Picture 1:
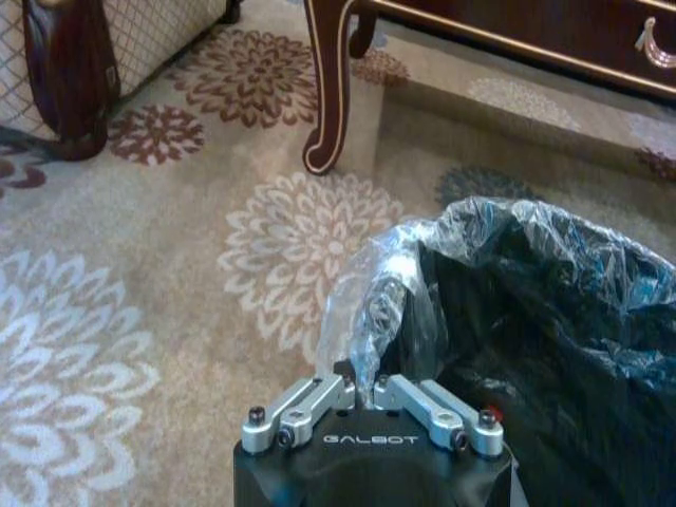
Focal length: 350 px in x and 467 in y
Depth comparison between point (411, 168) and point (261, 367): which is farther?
Point (411, 168) is the more distant one.
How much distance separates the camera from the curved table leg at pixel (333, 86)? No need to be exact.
Approximately 0.72m.
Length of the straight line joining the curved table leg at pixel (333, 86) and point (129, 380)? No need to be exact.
Around 0.54m.
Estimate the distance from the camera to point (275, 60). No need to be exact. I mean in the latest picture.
1.16m from the camera.
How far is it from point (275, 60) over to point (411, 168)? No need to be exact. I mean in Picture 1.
roughly 0.58m
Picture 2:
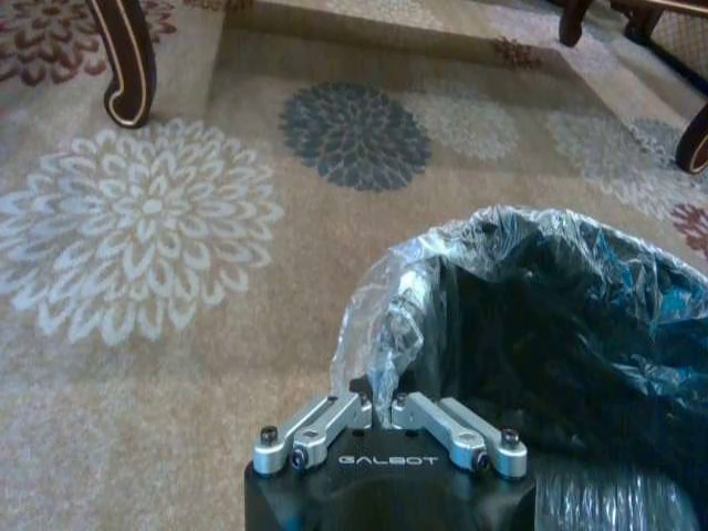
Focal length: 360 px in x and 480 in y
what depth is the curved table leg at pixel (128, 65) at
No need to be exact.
It's roughly 0.66m from the lens.
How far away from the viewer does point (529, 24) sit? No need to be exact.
The depth is 1.56m.
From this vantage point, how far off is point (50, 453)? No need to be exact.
Approximately 0.40m.
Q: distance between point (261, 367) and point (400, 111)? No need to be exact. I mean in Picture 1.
That's roughly 0.82m.
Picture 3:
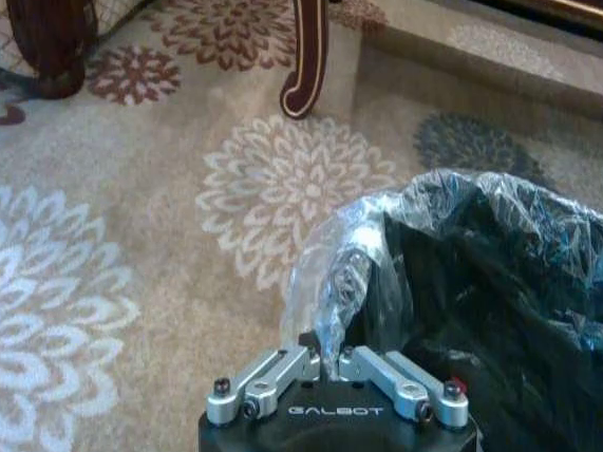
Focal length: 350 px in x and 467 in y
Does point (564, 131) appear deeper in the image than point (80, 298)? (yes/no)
yes
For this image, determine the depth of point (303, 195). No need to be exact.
Around 0.68m.
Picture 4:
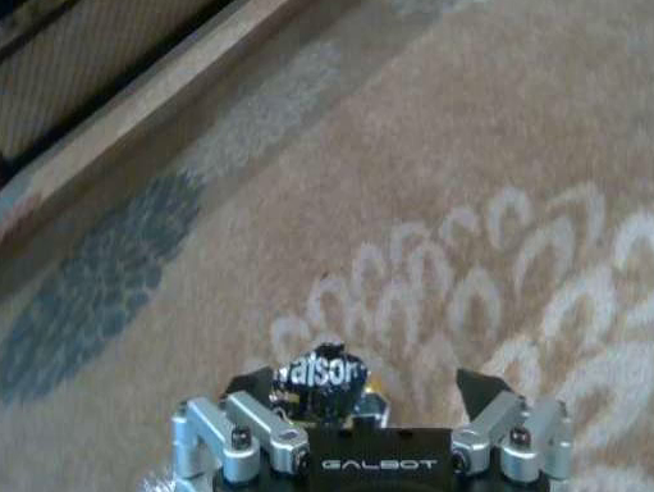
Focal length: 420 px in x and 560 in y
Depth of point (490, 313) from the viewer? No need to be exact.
I'd say 0.28m.
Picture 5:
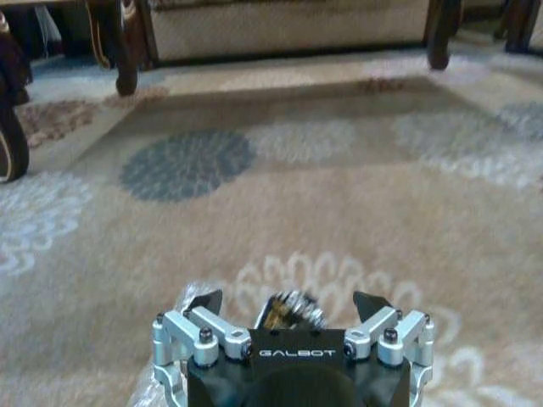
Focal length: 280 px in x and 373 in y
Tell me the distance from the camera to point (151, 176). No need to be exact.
It's about 0.70m away.
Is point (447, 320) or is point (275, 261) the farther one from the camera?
Point (275, 261) is more distant.
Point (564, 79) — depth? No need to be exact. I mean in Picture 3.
1.24m or so.
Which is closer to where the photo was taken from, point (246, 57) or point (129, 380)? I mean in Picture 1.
Point (129, 380), it seems.
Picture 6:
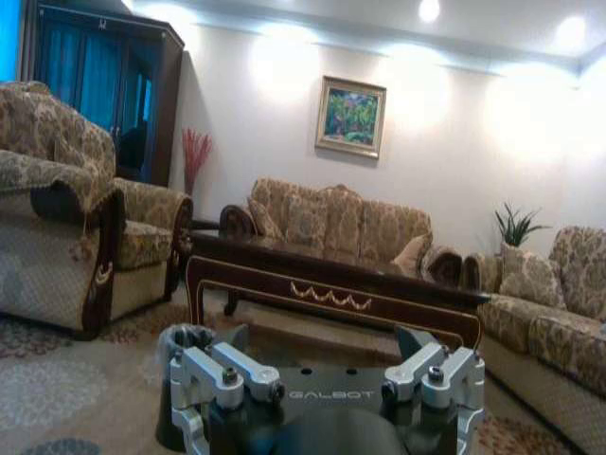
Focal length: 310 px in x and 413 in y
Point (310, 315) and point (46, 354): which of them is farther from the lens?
Point (310, 315) is more distant.
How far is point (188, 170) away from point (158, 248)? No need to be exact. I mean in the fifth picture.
Roughly 0.24m in a straight line.
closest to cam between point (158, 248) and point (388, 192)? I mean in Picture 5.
The closer one is point (158, 248).
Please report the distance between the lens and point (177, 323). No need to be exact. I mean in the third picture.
It's roughly 0.49m from the lens.
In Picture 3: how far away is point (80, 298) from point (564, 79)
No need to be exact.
It comes to 1.57m.
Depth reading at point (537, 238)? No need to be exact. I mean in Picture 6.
Close to 3.48m.
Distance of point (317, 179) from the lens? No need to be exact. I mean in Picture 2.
Looks like 0.74m.
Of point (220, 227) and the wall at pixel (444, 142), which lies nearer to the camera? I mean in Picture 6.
The closer one is point (220, 227).
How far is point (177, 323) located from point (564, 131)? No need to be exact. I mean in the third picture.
Close to 1.14m.
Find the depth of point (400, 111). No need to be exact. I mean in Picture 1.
I'd say 1.11m.
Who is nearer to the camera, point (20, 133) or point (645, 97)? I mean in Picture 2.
Looks like point (20, 133).
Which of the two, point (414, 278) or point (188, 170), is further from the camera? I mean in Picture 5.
Point (188, 170) is deeper.
